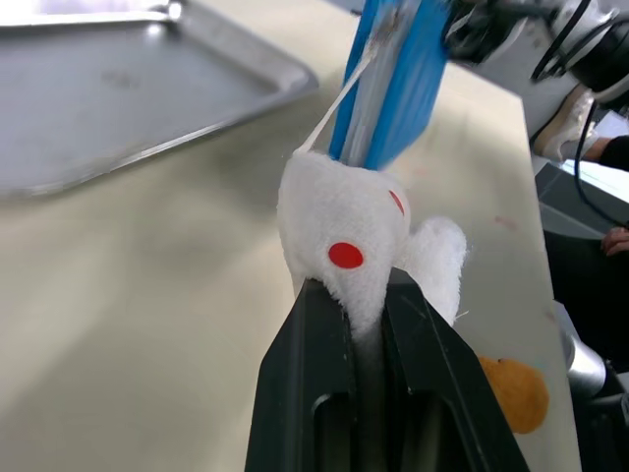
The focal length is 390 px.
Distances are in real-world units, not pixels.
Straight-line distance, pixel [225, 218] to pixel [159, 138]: 6.7 centimetres.
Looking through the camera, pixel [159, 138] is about 23.2 centimetres away.
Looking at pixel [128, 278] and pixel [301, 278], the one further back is pixel [128, 278].
